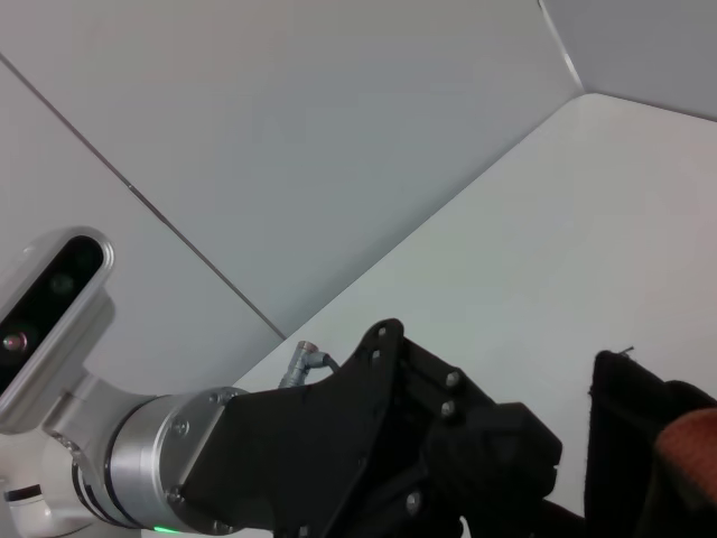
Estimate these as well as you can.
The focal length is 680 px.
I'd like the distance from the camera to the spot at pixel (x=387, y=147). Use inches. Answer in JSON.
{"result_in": 27.2}

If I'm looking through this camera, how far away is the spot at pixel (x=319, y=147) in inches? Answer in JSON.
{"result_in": 26.1}

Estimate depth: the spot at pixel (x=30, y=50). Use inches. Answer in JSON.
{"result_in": 21.6}

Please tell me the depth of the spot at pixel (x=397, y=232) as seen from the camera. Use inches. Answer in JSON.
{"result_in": 28.9}

